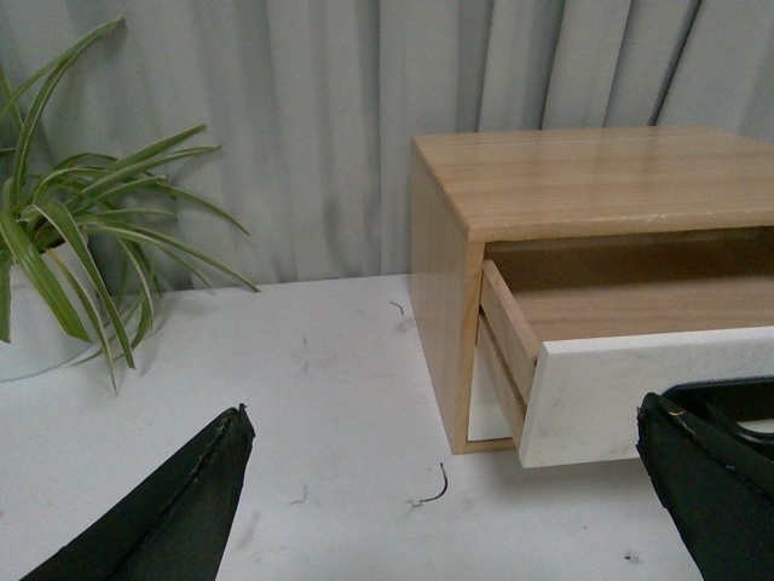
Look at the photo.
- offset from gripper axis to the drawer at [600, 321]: Right by 145 mm, down by 118 mm.
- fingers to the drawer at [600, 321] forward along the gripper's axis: 213 mm.
